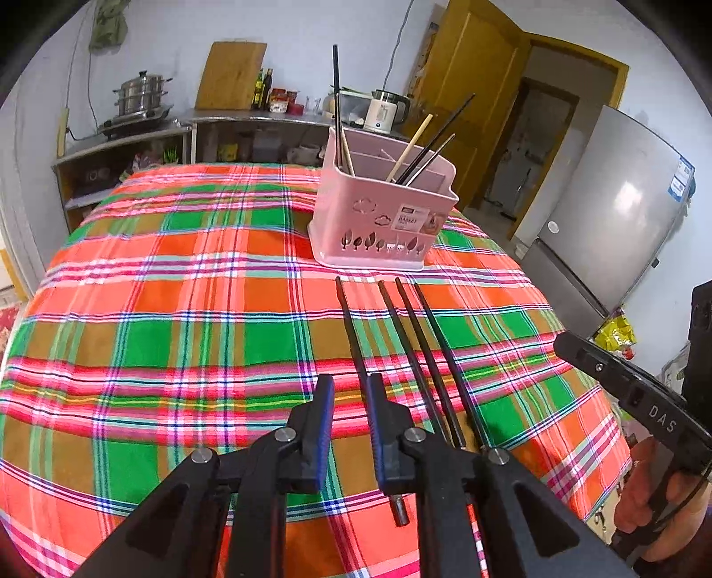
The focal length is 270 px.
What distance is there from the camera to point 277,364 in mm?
206

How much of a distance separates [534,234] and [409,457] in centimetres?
323.1

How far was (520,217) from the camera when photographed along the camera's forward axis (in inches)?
102.05

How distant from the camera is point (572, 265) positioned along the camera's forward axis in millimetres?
870

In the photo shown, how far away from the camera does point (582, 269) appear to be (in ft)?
2.710

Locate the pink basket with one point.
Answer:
(382, 218)

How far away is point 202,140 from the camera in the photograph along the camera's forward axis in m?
1.089

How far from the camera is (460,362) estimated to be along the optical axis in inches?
10.08

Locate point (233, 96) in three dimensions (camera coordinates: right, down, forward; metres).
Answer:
(-0.656, -1.175, 1.044)

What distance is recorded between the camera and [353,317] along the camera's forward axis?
26.1 cm

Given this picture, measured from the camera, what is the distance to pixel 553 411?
0.232m

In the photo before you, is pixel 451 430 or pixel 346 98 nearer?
pixel 451 430

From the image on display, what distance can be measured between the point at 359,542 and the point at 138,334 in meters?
0.232

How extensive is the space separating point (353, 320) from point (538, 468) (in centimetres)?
23.7

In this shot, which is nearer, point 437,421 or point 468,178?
point 437,421

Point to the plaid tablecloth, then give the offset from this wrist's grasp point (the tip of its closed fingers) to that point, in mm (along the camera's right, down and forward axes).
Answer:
(178, 338), offset (-144, -12, 62)

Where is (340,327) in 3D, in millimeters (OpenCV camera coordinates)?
(-11, 15, 249)

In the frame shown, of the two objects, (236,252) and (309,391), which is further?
(236,252)

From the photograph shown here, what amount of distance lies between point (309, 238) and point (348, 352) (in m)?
0.177
